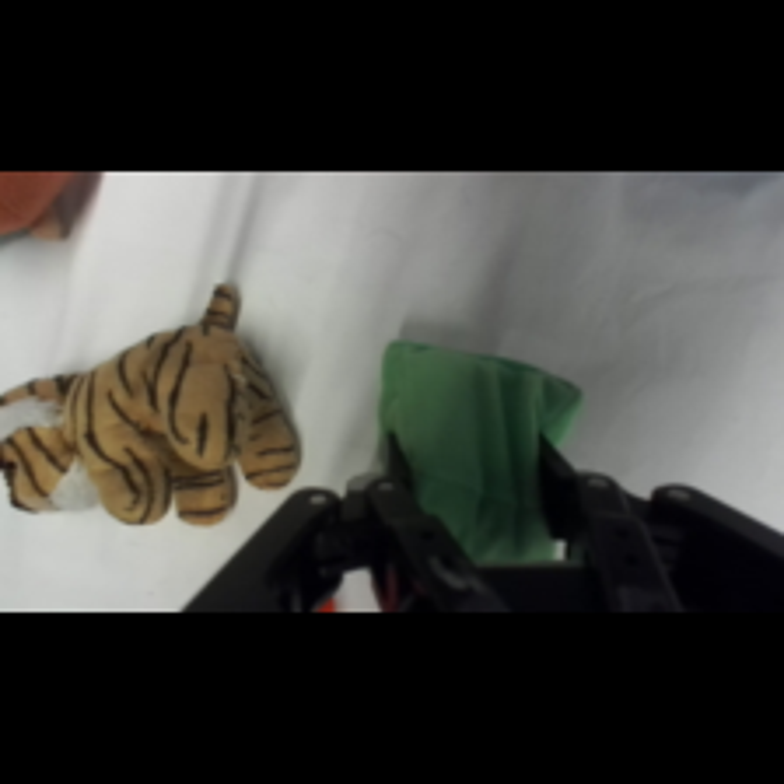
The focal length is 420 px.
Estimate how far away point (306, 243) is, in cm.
21.3
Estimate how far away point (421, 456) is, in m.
0.144
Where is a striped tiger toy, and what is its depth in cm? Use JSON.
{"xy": [173, 414], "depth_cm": 15.6}
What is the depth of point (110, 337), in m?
0.226
